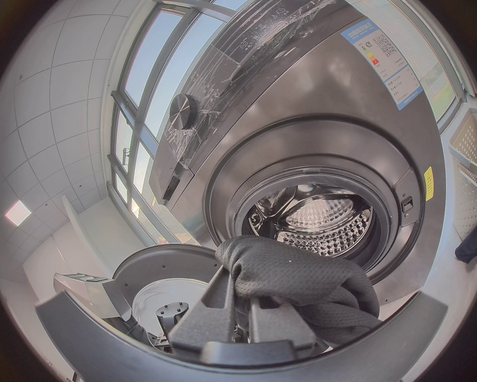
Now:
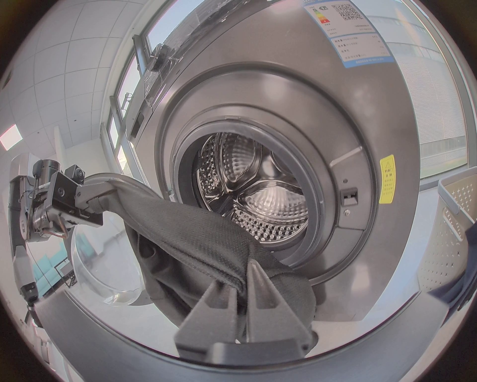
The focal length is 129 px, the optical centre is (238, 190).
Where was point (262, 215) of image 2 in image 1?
[311, 228]
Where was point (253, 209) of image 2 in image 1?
[298, 227]
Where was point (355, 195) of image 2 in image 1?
[410, 202]
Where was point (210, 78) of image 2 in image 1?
[271, 131]
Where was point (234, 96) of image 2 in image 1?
[304, 148]
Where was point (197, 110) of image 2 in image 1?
[259, 166]
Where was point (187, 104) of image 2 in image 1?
[242, 161]
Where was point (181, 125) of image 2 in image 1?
[237, 182]
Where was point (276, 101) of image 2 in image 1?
[348, 147]
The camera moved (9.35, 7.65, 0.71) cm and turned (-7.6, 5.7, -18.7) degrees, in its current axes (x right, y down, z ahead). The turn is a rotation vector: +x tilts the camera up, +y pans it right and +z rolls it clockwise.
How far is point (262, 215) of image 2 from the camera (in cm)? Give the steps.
Same point in image 1: (311, 228)
Lens distortion: too large to triangulate
Depth ≈ 54.2 cm
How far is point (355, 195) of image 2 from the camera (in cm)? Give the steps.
Same point in image 1: (410, 202)
Lens distortion: too large to triangulate
Depth ≈ 12.0 cm
